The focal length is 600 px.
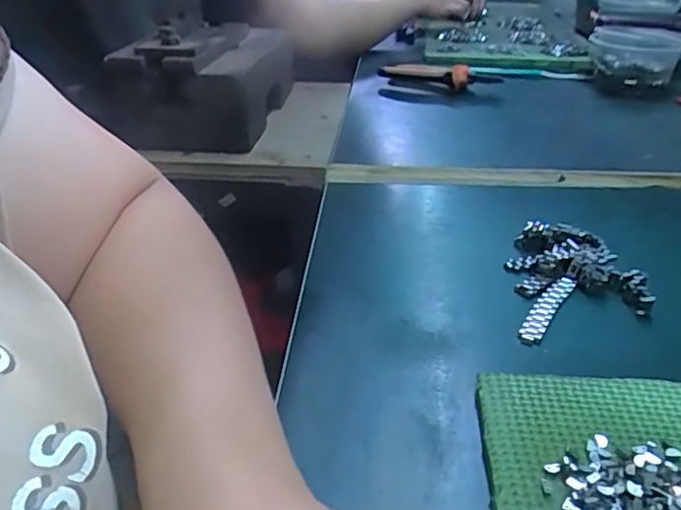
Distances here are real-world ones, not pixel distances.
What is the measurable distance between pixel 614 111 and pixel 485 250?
1.439ft

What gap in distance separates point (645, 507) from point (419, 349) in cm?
13.3

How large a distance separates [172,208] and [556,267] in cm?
23.8

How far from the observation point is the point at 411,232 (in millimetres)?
448

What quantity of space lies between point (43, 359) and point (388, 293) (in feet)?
0.746

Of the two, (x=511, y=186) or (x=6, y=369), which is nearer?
(x=6, y=369)

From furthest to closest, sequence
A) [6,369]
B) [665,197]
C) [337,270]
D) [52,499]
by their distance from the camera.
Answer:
1. [665,197]
2. [337,270]
3. [6,369]
4. [52,499]

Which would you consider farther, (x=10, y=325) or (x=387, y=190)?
(x=387, y=190)

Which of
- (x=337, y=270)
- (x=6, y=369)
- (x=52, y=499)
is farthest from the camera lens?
(x=337, y=270)

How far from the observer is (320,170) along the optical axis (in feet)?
1.888

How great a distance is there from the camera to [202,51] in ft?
1.970

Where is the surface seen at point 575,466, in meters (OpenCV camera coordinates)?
(0.097, 0.087, 0.245)

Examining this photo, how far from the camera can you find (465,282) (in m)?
0.388

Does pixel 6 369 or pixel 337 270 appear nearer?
pixel 6 369

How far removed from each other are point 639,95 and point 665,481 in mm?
683

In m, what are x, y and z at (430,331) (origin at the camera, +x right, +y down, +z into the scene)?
(0.051, 0.044, 0.342)

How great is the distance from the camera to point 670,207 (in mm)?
489

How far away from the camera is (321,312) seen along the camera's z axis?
14.16 inches

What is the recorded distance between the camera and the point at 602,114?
2.419ft

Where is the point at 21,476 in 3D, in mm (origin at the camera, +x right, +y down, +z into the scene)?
(-78, 54, 150)

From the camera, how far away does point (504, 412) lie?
277 mm

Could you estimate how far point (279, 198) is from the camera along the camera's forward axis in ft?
1.931
